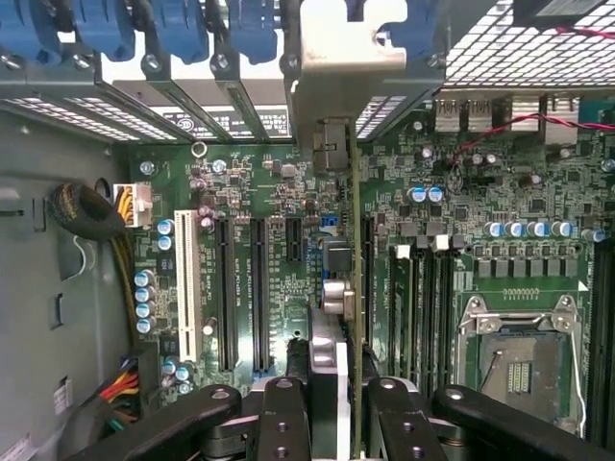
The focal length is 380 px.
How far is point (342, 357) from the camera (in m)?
0.113
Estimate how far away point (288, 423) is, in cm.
8.4
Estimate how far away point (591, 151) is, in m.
0.220
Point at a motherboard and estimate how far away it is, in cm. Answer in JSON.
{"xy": [479, 237], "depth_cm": 22.3}
